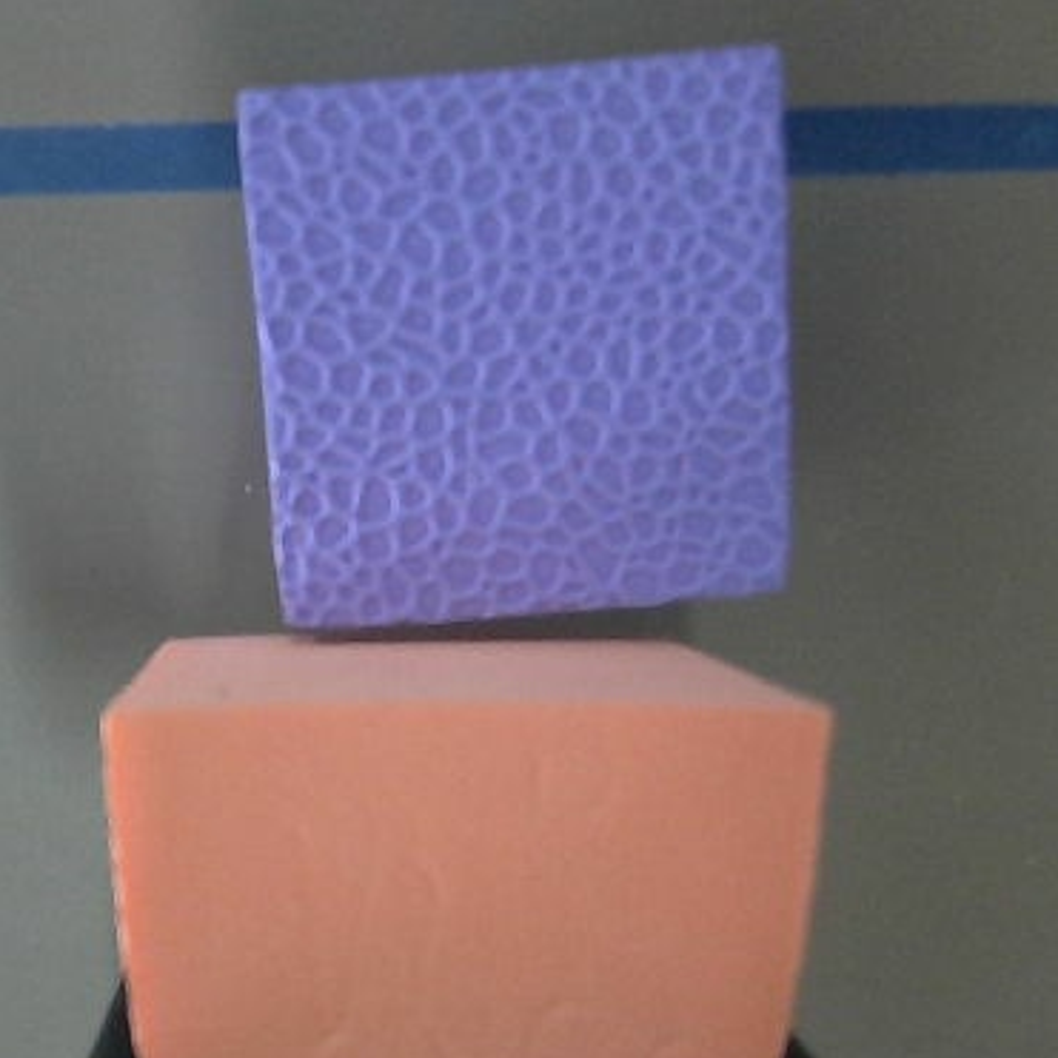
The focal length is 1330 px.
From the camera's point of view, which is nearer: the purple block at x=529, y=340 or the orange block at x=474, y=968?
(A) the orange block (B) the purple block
(A)

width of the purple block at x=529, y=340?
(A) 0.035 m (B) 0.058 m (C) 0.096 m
(B)

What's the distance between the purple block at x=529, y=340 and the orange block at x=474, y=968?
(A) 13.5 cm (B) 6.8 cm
(B)

